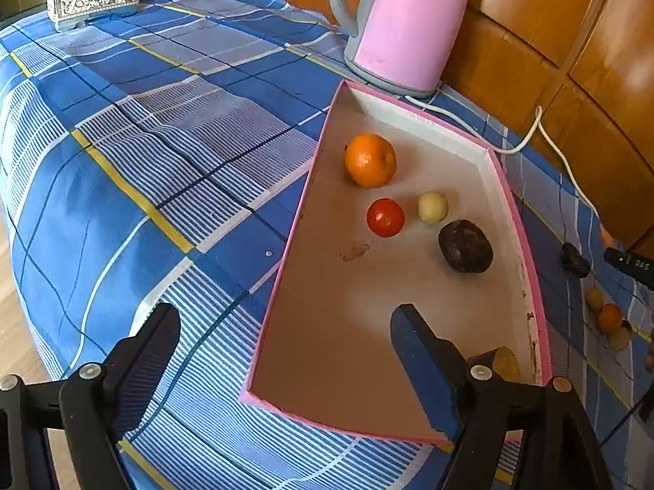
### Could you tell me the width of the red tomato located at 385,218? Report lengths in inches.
1.0 in

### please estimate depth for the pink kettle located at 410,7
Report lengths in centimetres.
29.4 cm

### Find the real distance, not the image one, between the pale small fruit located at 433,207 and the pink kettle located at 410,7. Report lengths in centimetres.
26.4 cm

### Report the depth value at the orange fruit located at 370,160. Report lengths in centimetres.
21.4 cm

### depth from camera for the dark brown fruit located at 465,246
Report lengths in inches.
7.5 in

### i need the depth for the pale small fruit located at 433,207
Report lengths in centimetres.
21.4 cm

